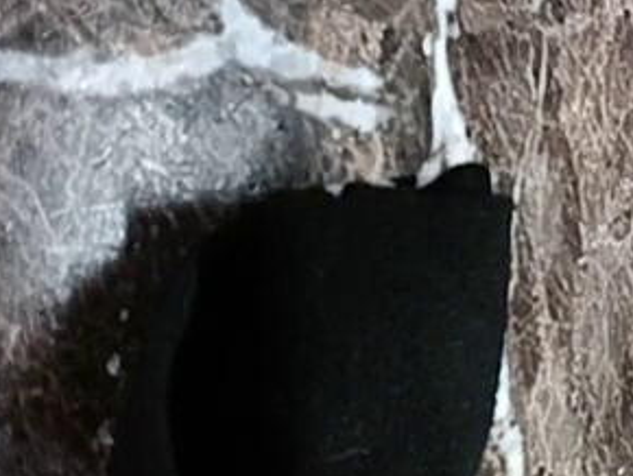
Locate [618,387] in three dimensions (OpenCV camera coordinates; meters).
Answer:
(0.067, 0.035, 0.158)

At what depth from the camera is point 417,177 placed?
116 mm

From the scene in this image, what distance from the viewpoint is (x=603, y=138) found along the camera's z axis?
5.91 inches

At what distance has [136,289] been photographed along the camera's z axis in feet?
0.290

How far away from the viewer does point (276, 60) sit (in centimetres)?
9.9

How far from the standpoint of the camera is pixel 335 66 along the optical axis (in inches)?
4.16

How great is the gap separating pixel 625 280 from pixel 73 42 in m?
0.127

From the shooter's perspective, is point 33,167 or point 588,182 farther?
point 588,182

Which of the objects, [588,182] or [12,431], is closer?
[12,431]

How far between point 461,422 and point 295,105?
0.048 meters

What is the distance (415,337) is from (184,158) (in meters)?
0.036

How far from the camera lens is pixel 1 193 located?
0.078m

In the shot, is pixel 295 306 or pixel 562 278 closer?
pixel 295 306

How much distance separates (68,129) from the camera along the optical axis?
8.2 cm

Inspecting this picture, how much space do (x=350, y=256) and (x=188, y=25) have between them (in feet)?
0.117

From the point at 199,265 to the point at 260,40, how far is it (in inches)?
1.22

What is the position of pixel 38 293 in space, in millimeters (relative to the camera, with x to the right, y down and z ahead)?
(-31, 7, 81)

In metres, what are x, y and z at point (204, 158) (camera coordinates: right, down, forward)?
(-0.014, -0.010, 0.093)

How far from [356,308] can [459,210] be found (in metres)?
0.018

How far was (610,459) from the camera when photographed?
15.7 centimetres

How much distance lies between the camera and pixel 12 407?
7.9cm
